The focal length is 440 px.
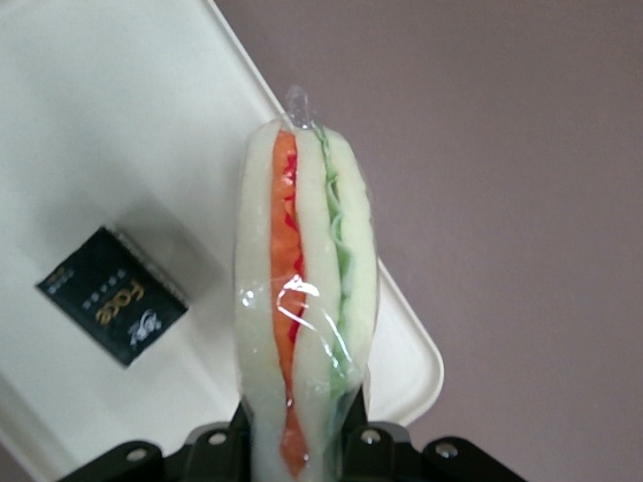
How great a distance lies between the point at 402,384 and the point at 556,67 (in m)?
0.265

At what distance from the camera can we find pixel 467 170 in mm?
324

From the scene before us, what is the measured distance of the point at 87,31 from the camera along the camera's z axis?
11.23 inches

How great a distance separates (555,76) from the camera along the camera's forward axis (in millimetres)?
327

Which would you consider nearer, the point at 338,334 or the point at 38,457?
the point at 338,334

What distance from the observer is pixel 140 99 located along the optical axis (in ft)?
0.957

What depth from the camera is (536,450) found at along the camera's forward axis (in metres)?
0.348

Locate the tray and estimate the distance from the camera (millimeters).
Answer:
[101,120], 290 millimeters

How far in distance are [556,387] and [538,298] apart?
0.247 ft

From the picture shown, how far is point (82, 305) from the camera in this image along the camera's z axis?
27.0 cm

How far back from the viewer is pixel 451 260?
32.7 centimetres

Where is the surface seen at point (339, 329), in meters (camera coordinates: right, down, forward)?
(0.005, 0.024, 0.121)

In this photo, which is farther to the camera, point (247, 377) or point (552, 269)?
point (552, 269)

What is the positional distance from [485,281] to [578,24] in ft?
0.673

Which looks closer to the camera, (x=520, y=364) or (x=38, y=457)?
(x=38, y=457)

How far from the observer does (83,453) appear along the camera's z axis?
0.302 m

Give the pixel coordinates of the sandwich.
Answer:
(304, 315)

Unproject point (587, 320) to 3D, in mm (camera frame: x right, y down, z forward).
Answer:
(213, 64, 345)

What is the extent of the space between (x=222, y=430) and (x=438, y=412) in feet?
0.863
